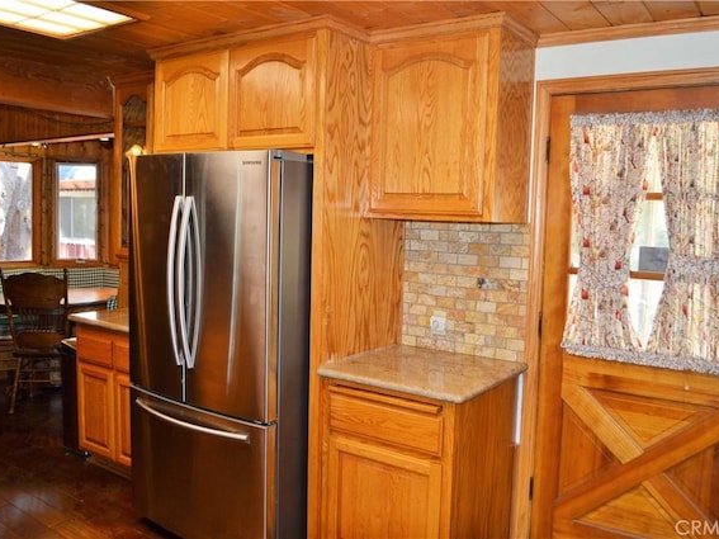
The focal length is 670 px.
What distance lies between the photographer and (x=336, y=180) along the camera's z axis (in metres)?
2.76

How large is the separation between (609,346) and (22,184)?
253 inches

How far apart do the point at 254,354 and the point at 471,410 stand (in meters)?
0.87

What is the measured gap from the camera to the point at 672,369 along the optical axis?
261 centimetres

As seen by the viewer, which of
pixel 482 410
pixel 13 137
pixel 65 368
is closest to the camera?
pixel 482 410

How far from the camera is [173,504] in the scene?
2996 mm

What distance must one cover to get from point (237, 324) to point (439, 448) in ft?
3.02

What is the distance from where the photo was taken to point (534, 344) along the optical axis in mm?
2909

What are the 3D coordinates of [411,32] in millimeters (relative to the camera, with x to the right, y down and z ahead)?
(212, -966, 2738)

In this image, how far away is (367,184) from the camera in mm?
2920

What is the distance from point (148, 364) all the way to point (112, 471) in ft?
3.86

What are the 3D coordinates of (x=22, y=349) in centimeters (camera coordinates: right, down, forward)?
(-257, 61, 516)

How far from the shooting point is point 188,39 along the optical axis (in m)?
3.03

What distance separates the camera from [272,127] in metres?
2.81

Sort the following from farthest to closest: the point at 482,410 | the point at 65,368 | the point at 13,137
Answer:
the point at 13,137 > the point at 65,368 > the point at 482,410

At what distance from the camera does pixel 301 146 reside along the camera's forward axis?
8.91 ft

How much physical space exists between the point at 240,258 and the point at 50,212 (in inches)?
216

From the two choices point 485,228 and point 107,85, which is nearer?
point 485,228

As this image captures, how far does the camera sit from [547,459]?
2.91 meters

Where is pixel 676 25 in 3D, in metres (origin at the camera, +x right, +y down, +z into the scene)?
(1.20, -0.92, 2.53)

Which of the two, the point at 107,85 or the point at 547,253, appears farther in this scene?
the point at 107,85

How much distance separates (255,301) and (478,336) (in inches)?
41.0
